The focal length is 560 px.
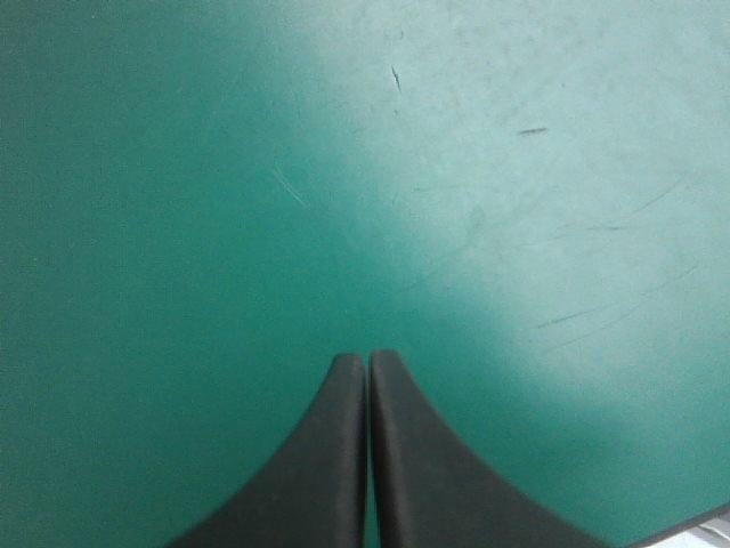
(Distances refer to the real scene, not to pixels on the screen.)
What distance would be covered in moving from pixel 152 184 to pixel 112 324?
0.052 meters

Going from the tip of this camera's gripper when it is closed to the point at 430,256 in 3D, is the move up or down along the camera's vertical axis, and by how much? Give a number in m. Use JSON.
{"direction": "up", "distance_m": 0.028}

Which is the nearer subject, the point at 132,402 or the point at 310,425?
the point at 310,425

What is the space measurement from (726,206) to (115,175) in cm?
20.3

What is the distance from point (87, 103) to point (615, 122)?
0.186 m

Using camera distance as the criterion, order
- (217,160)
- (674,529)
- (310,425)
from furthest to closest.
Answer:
1. (217,160)
2. (674,529)
3. (310,425)

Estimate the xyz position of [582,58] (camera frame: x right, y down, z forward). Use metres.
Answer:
(0.071, -0.060, 0.183)

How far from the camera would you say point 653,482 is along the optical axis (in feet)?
0.542

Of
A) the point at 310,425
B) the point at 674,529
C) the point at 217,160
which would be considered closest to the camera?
the point at 310,425

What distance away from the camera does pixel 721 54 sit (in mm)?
175

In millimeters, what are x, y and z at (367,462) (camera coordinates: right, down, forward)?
(1, 41, 106)

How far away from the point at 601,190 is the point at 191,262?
0.455 ft

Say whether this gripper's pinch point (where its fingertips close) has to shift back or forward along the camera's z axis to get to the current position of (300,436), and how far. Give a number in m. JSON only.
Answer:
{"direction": "back", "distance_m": 0.036}

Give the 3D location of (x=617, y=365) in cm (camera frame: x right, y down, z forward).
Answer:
(7.7, 3.6, 17.0)

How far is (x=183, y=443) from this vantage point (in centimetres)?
19.3

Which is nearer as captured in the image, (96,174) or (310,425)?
(310,425)

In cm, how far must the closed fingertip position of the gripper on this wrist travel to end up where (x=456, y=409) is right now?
6.7

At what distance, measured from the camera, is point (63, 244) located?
209 mm

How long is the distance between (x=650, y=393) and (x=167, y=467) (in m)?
0.156

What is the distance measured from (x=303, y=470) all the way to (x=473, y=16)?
16.4cm

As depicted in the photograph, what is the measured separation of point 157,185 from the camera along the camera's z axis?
0.205 metres

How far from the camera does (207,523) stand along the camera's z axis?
0.063m

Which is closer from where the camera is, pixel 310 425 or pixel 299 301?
pixel 310 425

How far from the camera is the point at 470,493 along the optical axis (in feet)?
0.224

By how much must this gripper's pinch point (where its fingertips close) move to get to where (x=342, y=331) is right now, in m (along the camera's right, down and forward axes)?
(-0.007, -0.003, 0.067)

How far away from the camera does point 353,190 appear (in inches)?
7.55

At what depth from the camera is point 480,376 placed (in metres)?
0.177
